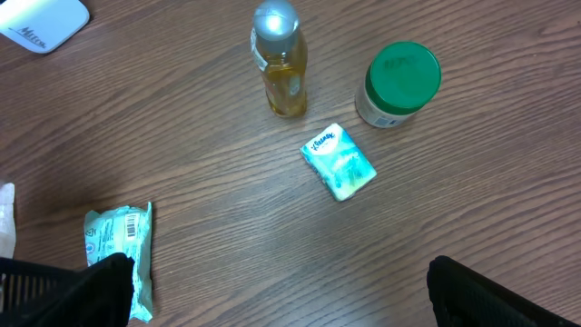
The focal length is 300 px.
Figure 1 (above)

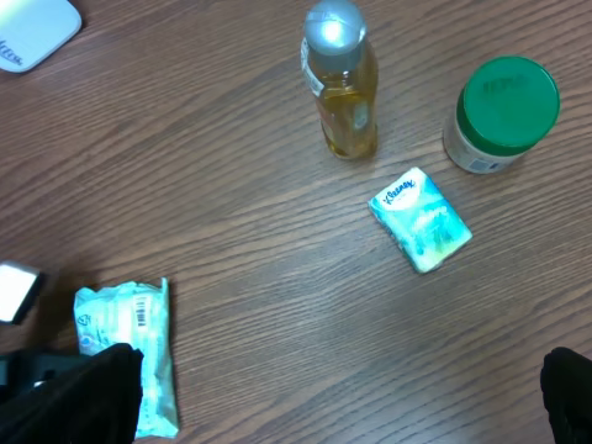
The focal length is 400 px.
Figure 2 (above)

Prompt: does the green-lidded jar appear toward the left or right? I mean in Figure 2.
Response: Right.

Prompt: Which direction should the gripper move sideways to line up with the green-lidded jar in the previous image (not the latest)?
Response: Right.

